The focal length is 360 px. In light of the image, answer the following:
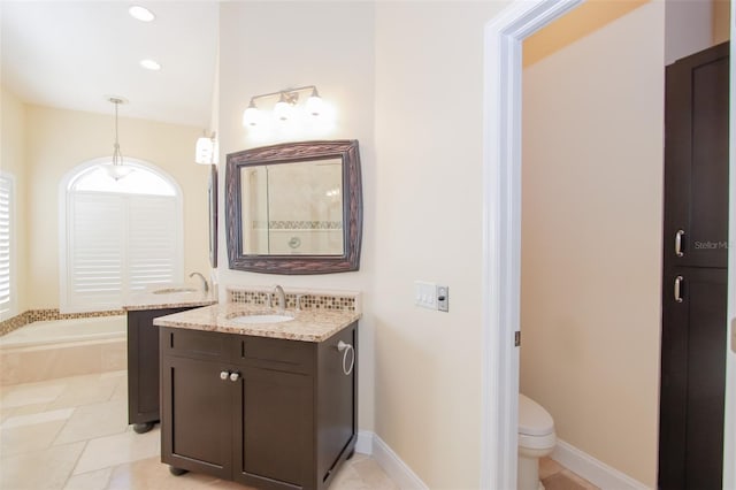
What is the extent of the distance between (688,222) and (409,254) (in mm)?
1233

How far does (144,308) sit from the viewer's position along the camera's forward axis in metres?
2.37

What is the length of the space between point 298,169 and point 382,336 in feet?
3.85

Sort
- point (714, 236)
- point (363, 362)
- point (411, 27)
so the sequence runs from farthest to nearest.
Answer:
point (363, 362)
point (411, 27)
point (714, 236)

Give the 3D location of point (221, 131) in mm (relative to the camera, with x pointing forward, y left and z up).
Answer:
(2533, 1045, 807)

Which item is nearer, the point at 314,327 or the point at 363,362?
the point at 314,327

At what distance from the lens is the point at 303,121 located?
229cm

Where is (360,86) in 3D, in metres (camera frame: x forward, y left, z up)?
(2.17, 0.05, 0.97)

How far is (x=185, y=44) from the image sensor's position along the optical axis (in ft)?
9.26

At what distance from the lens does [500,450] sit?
133 cm

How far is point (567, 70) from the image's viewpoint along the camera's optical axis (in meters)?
2.07

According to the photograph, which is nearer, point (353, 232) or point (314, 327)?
point (314, 327)

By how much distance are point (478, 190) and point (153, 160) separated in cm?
449

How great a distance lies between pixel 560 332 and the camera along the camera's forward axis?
2121 mm

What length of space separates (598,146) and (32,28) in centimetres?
391

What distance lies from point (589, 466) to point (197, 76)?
4233 millimetres

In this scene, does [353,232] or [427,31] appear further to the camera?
[353,232]

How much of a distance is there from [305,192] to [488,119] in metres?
1.29

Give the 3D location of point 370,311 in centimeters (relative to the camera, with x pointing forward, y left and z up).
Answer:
(217, -2, -40)

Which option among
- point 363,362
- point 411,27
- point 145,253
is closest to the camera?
point 411,27

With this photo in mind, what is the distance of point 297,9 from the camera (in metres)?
2.31

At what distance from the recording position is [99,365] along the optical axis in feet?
11.4

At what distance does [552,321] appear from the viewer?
7.10ft
